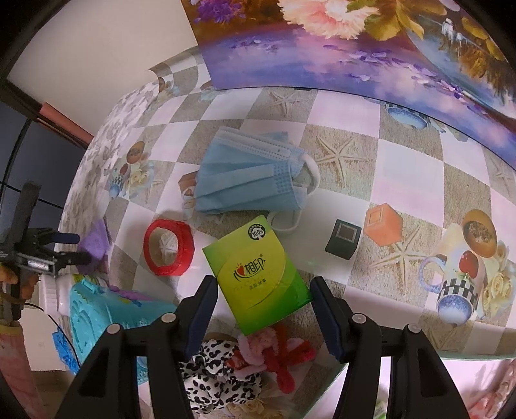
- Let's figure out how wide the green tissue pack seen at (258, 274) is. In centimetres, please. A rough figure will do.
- Approx. 4cm
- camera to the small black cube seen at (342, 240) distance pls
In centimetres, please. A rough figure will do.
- Approx. 13cm
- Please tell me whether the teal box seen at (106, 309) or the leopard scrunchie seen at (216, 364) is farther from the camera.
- The leopard scrunchie
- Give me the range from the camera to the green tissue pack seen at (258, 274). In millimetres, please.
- Approx. 112mm
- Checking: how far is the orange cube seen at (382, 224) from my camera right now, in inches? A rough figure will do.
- Approx. 5in
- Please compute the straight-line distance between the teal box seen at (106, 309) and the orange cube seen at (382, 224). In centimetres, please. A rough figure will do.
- Approx. 20cm
